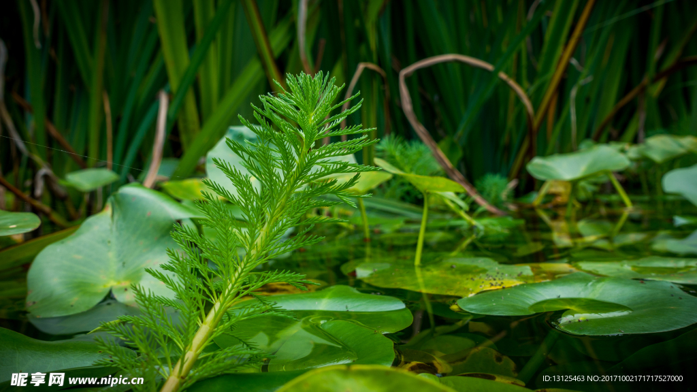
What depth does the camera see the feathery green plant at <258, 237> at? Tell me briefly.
Around 278mm.

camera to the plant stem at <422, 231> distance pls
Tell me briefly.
About 536mm from the camera.

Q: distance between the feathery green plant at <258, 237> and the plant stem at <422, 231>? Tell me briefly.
The distance is about 297mm.

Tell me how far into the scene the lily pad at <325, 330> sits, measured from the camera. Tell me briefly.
Around 326mm.

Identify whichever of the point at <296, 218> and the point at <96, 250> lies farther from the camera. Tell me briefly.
The point at <96, 250> is further.

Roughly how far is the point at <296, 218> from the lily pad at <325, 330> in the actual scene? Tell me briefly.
Around 98mm.

